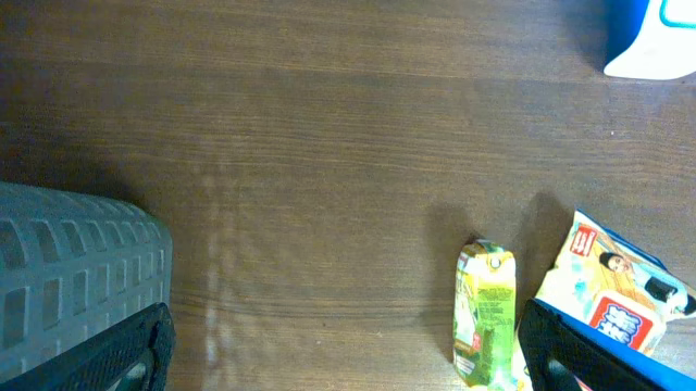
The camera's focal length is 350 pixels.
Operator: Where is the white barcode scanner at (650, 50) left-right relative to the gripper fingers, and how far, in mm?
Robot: Just about 295 millimetres right.
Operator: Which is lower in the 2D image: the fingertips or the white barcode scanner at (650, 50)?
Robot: The fingertips are lower in the 2D image.
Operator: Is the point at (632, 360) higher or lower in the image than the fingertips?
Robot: In the image, the point at (632, 360) appears lower than the fingertips.
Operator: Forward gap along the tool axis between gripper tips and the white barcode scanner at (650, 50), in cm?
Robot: It's 30.1 centimetres.
